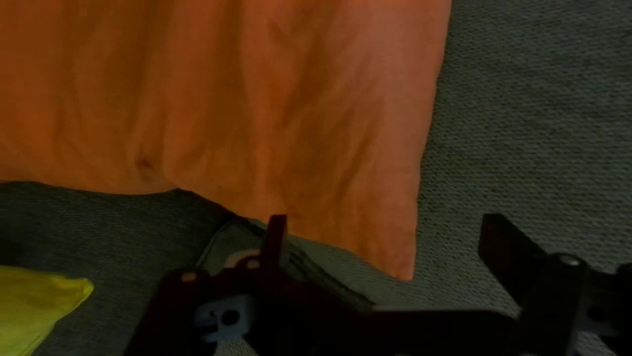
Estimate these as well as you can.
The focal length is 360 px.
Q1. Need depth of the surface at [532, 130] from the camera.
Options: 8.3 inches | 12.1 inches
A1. 8.3 inches

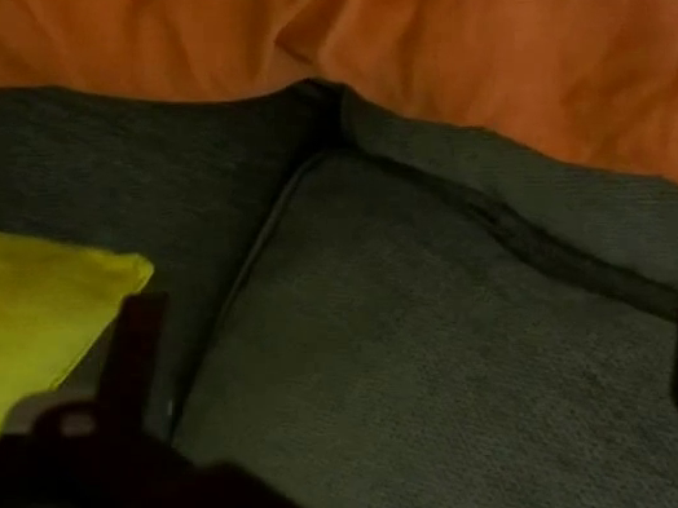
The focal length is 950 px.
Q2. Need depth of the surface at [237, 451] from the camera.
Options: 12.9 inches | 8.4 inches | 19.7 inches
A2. 19.7 inches

